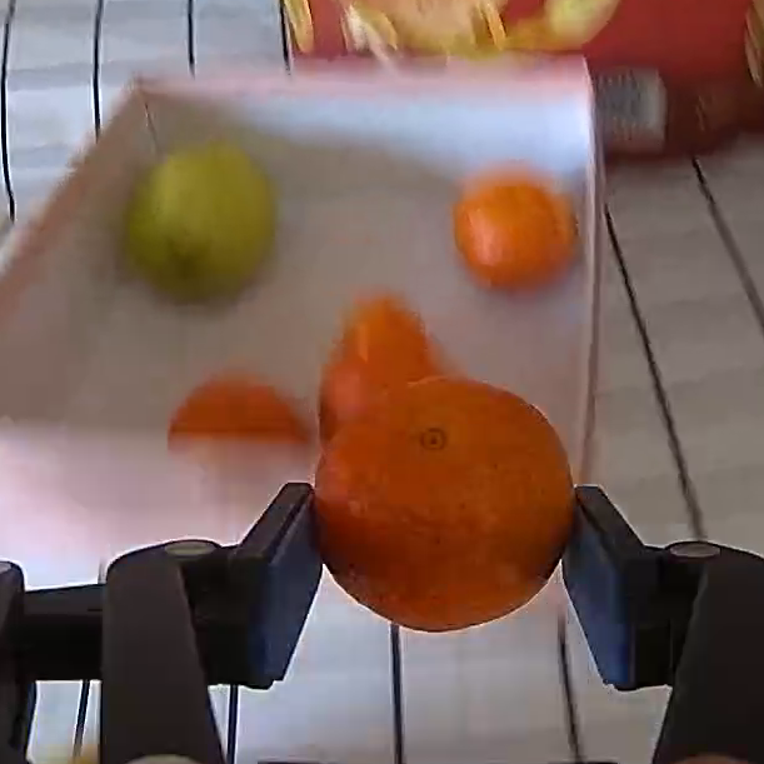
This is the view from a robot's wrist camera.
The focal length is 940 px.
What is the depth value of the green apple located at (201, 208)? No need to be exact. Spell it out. Thirty-four centimetres
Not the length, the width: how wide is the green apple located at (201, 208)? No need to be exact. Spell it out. Six centimetres
